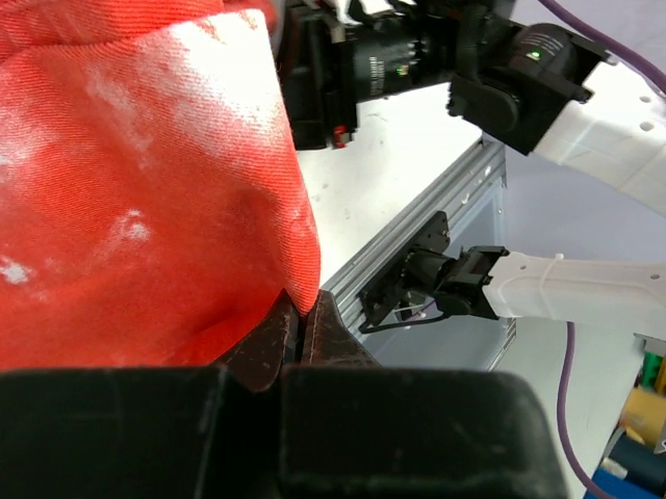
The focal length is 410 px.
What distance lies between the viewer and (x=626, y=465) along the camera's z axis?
202.4cm

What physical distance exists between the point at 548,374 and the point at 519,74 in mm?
2403

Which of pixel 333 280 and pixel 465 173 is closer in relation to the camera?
pixel 333 280

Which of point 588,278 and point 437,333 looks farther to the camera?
point 437,333

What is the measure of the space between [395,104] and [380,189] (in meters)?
0.10

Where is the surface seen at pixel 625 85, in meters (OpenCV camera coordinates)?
(0.198, -0.111, 0.266)

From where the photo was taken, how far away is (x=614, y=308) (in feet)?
1.19

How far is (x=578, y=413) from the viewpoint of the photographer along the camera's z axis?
2236 millimetres

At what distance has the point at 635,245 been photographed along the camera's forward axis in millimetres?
658

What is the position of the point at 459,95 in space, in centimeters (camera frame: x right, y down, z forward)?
(9.7, -11.4, 29.3)

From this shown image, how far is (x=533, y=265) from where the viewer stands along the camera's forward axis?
436mm

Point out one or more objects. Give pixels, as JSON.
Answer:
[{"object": "trousers", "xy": [147, 198]}]

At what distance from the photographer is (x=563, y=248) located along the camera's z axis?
2.472ft

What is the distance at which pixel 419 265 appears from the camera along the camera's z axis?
1.850 ft

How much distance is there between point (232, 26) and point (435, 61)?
0.817 feet

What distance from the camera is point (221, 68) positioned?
0.10m

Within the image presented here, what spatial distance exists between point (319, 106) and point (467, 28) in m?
0.11

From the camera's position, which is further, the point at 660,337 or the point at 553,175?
the point at 553,175
